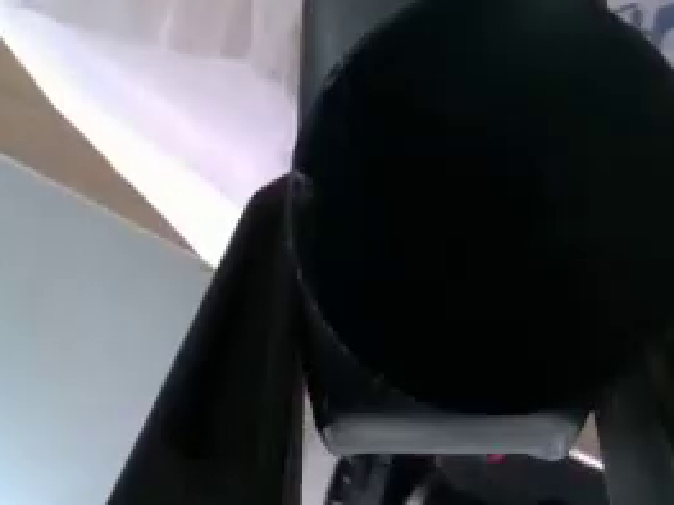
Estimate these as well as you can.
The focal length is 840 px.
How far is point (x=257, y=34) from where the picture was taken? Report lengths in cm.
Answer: 33.5 centimeters.
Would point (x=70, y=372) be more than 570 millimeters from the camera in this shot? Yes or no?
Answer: Yes.
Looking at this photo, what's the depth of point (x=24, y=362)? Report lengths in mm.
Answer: 1453 millimeters.
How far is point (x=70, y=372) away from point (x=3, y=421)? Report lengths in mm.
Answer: 177 millimeters.
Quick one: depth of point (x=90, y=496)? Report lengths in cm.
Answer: 138.3 centimeters.
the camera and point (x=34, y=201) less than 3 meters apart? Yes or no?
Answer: Yes.
